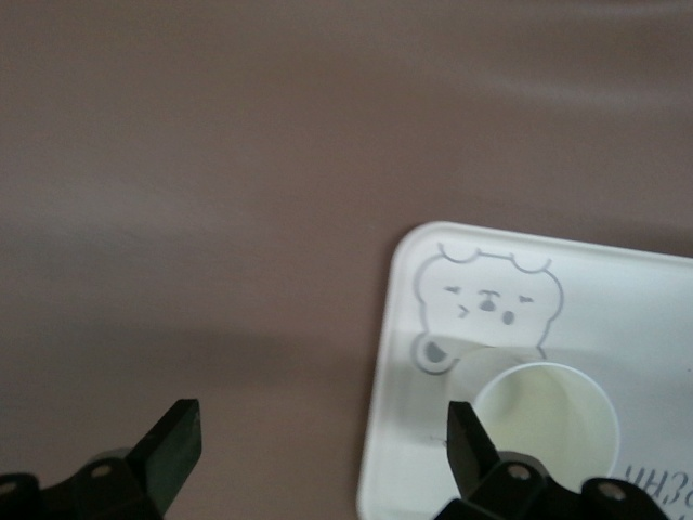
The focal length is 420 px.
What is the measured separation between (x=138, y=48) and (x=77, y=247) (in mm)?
143

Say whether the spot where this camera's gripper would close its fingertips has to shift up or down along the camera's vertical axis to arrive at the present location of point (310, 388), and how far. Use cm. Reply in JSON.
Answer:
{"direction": "down", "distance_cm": 2.3}

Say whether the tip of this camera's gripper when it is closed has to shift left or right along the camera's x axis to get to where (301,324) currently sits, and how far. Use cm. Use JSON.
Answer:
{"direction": "left", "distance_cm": 2.3}

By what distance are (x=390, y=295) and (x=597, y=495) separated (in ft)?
0.642

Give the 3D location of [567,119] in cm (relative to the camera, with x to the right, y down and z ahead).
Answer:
(15.2, -10.1, 29.0)

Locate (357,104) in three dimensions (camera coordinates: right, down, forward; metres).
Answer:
(0.005, -0.110, 0.288)

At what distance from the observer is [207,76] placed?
286mm

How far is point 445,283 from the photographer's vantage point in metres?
0.287

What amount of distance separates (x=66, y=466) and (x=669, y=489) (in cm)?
41.9

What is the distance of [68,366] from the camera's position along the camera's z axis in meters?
0.287

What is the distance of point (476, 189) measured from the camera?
0.289 metres

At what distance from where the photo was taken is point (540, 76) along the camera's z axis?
289 mm

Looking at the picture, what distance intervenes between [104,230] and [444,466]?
0.935 feet

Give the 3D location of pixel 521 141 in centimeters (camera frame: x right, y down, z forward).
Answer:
(11.9, -8.5, 28.9)

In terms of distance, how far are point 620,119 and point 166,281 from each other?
1.097 feet

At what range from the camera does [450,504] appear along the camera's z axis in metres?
0.087

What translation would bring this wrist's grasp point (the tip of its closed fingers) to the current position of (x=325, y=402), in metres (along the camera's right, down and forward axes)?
(-0.007, 0.033, 0.125)

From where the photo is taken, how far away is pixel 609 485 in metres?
0.096

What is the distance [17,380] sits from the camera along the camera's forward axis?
28.6 cm

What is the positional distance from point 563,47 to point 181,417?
325mm

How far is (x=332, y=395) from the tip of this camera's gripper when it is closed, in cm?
12.8

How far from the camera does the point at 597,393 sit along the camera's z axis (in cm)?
25.4
